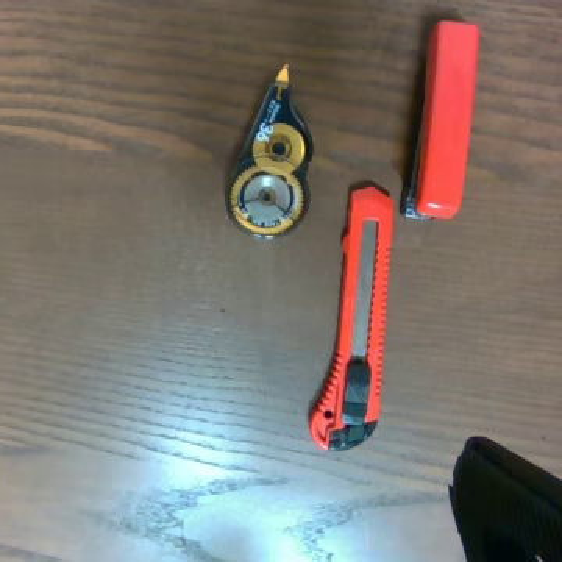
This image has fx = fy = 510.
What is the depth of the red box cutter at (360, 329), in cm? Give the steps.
Real size ~ 14.5 cm
Endpoints: (339, 448), (385, 194)
Size in pixels = sqrt((385 - 339)**2 + (448 - 194)**2) = 258 px
Depth = focal length * real size / size in pixels = 510 * 14.5 / 258 = 28.7 cm
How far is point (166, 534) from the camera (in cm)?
30.2
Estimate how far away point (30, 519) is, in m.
0.308
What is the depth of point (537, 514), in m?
0.071
